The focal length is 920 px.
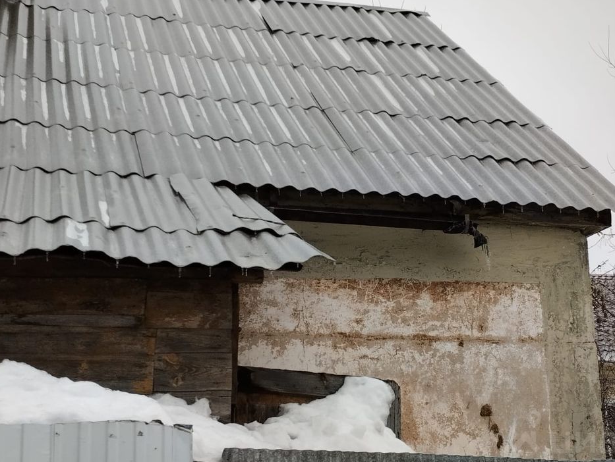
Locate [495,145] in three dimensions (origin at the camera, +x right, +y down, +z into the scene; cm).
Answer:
(147, -67, 717)

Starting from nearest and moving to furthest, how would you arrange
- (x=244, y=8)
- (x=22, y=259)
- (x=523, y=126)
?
1. (x=22, y=259)
2. (x=523, y=126)
3. (x=244, y=8)

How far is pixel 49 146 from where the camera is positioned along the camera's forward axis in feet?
19.1

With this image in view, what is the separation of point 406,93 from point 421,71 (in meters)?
0.65

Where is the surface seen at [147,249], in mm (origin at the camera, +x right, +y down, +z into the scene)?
(-806, 94, 4673)

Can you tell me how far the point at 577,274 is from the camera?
7005 millimetres

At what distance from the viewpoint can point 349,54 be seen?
858cm

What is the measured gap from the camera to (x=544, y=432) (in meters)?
6.61

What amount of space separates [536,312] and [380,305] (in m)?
1.23

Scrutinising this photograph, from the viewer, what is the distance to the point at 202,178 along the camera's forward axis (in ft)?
19.0

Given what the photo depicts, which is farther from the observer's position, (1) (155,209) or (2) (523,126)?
(2) (523,126)

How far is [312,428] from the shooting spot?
4853 mm

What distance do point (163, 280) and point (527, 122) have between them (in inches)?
152

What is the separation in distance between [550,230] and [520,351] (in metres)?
0.99

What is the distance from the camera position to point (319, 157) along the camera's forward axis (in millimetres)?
6393

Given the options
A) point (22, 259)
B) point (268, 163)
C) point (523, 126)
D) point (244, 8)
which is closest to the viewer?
point (22, 259)

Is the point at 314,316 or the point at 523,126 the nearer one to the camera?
the point at 314,316

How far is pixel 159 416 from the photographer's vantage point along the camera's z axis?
407 centimetres

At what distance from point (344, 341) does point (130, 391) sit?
1.86 metres

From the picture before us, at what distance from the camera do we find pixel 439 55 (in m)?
9.00

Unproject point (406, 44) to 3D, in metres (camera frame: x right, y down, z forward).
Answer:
(0.98, -1.86, 9.13)

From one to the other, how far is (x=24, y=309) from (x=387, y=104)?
12.0ft

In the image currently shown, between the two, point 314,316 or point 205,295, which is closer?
point 205,295
